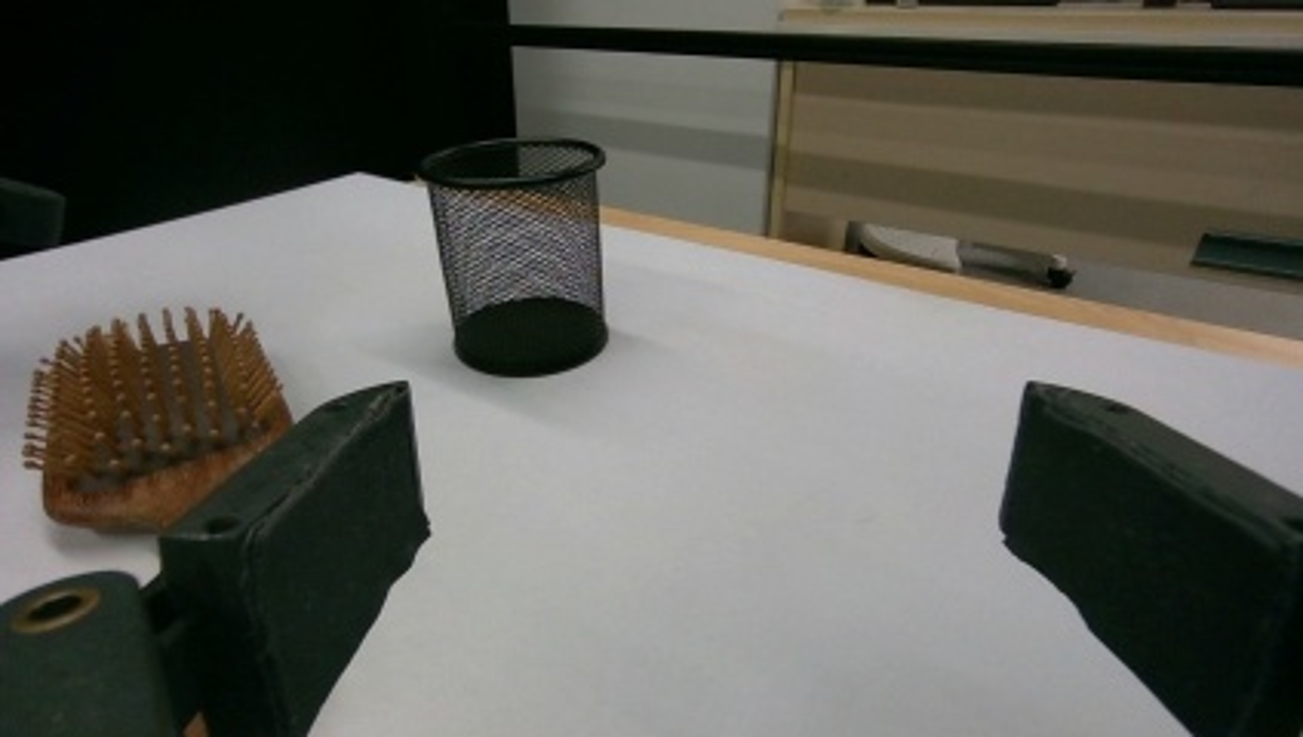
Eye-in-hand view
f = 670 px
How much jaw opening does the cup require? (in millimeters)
About 77 millimeters, judging by the image.

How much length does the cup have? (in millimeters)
Somewhere around 127 millimeters.

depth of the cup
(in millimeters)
It's 288 millimeters away.

